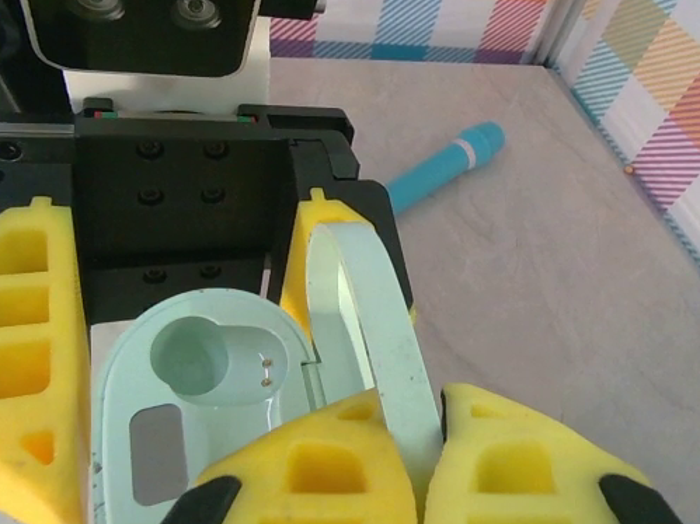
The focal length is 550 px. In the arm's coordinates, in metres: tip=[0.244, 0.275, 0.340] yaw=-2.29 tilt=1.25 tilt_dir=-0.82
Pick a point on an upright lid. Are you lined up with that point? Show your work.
Upright lid: pixel (375, 322)
Spot straight below the gripper: (418, 418)
Error right in the picture ≈ -0.011 m
Error up in the picture ≈ 0.006 m
Picture right, in the arm's axes = (cos(yaw), sin(yaw)) = (cos(-2.29), sin(-2.29)) = (-0.659, -0.752)
Picture up, in the arm's axes = (-sin(yaw), cos(yaw)) = (0.752, -0.659)
Move = error right * picture right + error up * picture up = -0.011 * (-0.659, -0.752) + 0.006 * (0.752, -0.659) = (0.012, 0.004) m
Goal = tip + move = (0.244, 0.275) + (0.012, 0.004) = (0.256, 0.279) m
Distance to move = sqrt(0.012^2 + 0.004^2) = 0.013 m
Lined up (within 0.02 m)? 0.013 < 0.02, so yes
